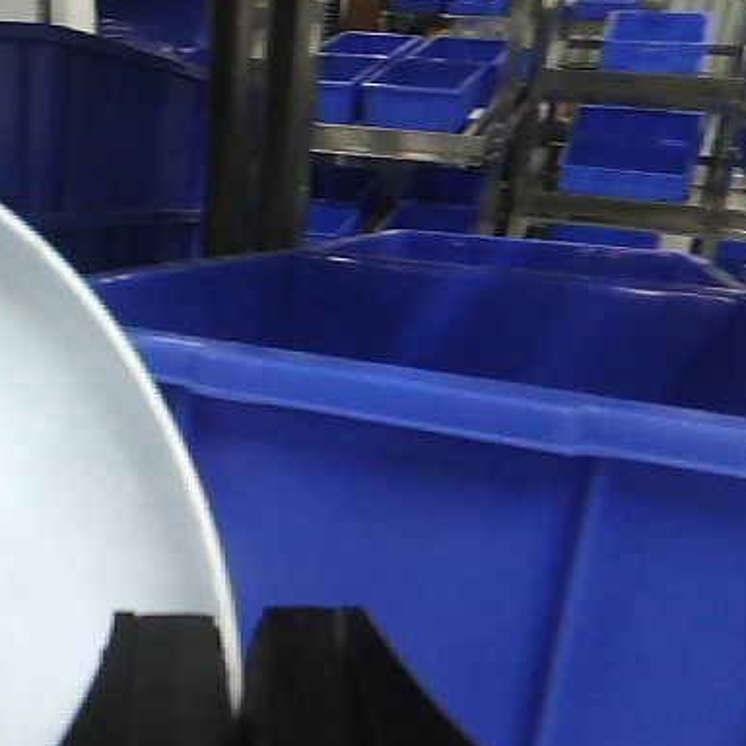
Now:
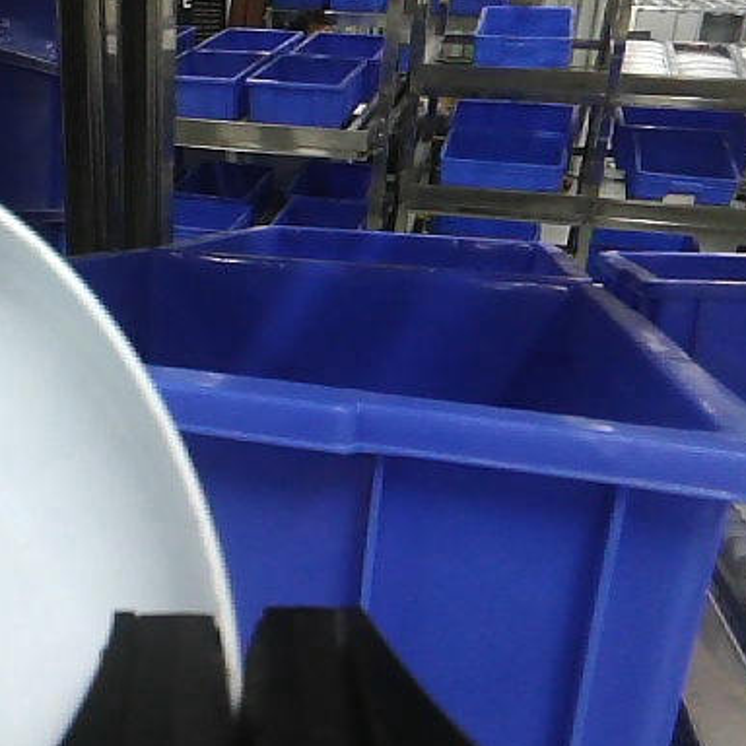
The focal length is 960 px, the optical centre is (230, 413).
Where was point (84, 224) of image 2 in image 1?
[218, 224]
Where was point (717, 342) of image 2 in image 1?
out of view
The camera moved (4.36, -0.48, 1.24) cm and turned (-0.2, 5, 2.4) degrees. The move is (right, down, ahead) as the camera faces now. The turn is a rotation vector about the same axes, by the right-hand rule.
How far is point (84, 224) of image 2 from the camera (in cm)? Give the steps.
In image 1: (218, 224)
Lens distortion: small
Corrected for the turn = (218, 224) rotated by (0.2, -5, -2.4) degrees = (126, 222)
Disparity in x = 126 − 84 = 42 px
Pixels from centre = 126 − 230 = -104 px
Depth = (focal length × move right − pixels from centre × move ahead) / disparity = (960 × 4.36 − (-104) × 1.24) / 42 = (4185.6 − (-128.96)) / 42 = 4314.56 / 42 = 102.7 cm
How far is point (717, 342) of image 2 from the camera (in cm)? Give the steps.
In image 1: out of view, so can't triangulate
Depth ≈ 82.5 cm
